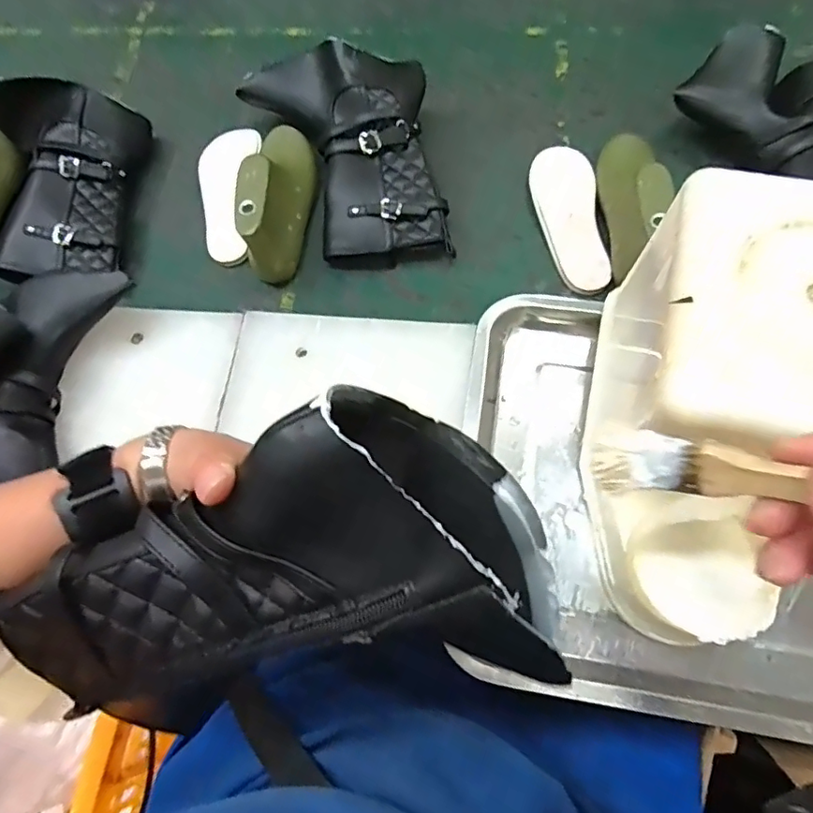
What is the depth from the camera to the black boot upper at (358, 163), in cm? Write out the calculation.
Edge pixels: (341, 39), (341, 261)
Physical size across the line of sight ~ 22.2 cm
Size in pixels = 261 - 39 = 222 px
Focal length ~ 560 px
Distance = focal length * physical size / size in pixels = 560 * 22.2 / 222 = 56.0 cm
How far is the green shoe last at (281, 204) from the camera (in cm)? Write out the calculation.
Edge pixels: (291, 126), (261, 279)
Physical size across the line of sight ~ 15.3 cm
Size in pixels = sqrt((291 - 261)**2 + (279 - 126)**2) = 156 px
Distance = focal length * physical size / size in pixels = 560 * 15.3 / 156 = 54.9 cm
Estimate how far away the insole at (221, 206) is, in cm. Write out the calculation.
Edge pixels: (234, 129), (217, 263)
Physical size across the line of sight ~ 14.2 cm
Size in pixels = sqrt((234 - 217)**2 + (263 - 129)**2) = 135 px
Distance = focal length * physical size / size in pixels = 560 * 14.2 / 135 = 58.9 cm
